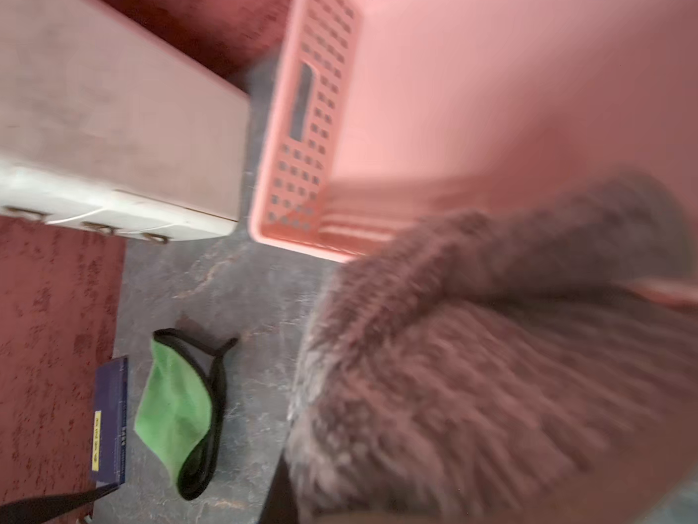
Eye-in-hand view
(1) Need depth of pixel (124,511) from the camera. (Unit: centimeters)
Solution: It's about 52.8 centimetres away.
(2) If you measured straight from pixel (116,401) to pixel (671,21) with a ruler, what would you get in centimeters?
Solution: Estimated: 79.2 centimetres.
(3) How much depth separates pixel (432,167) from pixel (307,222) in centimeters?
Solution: About 4.9 centimetres further away.
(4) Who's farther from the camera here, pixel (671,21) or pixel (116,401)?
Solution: Pixel (116,401) is the farther one.
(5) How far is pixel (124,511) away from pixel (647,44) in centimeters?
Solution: About 81.2 centimetres apart.
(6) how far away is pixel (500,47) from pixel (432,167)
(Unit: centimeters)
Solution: Close to 9.5 centimetres.
